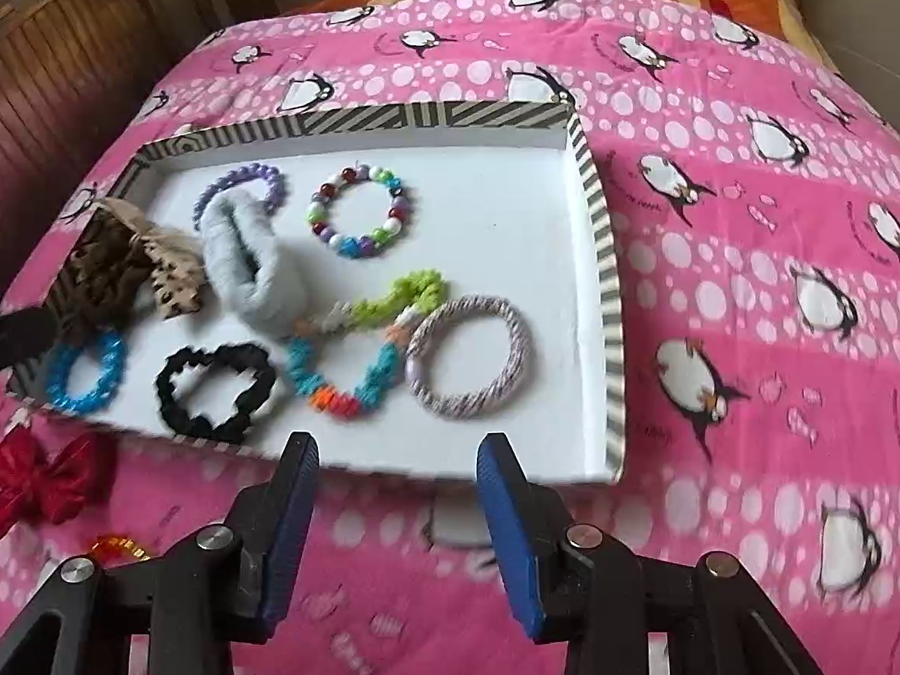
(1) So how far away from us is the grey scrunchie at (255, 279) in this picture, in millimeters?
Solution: The camera is 222 mm from the grey scrunchie at (255, 279).
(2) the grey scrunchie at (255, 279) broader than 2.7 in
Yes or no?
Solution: No
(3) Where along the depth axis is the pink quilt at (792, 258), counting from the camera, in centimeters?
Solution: The pink quilt at (792, 258) sits about 21.0 cm away.
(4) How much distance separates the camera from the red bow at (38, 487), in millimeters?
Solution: I'd say 200 mm.
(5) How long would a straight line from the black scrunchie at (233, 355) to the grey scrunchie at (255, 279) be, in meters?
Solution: 0.040 m or so.
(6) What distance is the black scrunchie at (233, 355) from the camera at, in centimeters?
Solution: Somewhere near 22.9 cm.
